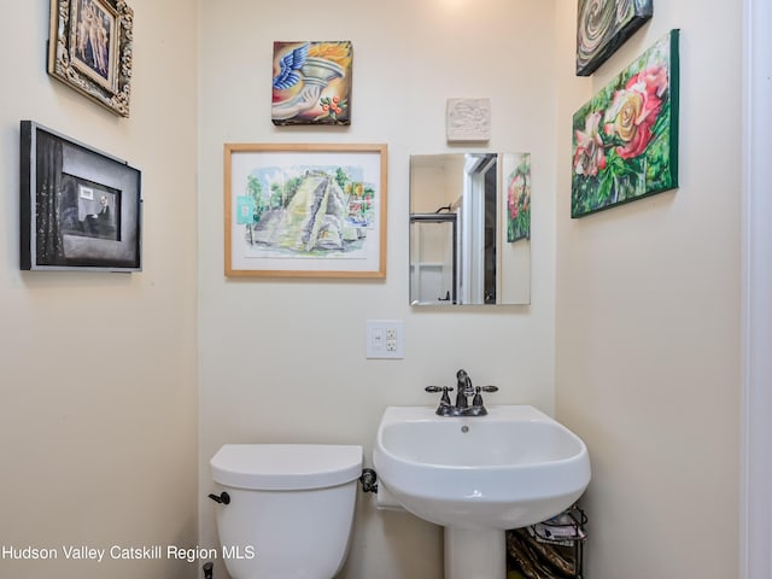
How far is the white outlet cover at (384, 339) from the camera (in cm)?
139.1
